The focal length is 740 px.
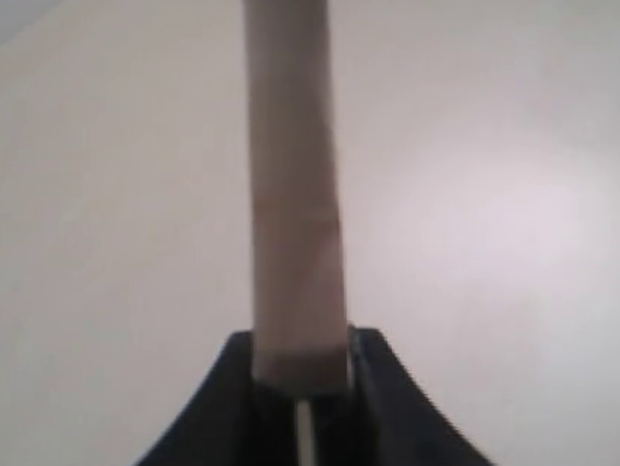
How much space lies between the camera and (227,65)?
57.0cm

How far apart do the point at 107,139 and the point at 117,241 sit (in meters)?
0.101

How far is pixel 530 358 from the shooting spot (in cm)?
37.9

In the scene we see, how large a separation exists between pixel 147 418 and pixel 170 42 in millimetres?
343

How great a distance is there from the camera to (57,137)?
500 mm

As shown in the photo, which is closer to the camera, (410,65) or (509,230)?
(509,230)

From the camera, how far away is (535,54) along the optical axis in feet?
1.936

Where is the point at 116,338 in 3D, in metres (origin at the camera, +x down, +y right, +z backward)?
(0.054, -0.099, -0.381)

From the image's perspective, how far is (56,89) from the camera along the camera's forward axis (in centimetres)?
54.1

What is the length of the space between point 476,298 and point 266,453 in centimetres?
32.4

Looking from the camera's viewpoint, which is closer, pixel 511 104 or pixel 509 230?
pixel 509 230

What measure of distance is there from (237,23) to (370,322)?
332 mm

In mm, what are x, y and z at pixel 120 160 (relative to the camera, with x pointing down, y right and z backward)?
(-48, -125, -485)

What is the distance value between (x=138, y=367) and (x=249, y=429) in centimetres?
29.4

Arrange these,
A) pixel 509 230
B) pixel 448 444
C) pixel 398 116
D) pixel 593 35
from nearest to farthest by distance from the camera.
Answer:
pixel 448 444 → pixel 509 230 → pixel 398 116 → pixel 593 35

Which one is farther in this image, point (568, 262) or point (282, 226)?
point (568, 262)

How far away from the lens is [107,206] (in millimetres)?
451

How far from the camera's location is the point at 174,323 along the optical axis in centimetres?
38.9

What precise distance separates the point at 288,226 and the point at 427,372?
297 mm

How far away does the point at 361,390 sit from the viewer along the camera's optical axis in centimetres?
9.5

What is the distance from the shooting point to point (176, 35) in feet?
1.975

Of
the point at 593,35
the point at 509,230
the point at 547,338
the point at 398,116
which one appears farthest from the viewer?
the point at 593,35

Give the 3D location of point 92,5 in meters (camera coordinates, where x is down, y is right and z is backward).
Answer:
(-0.199, -0.190, -0.634)
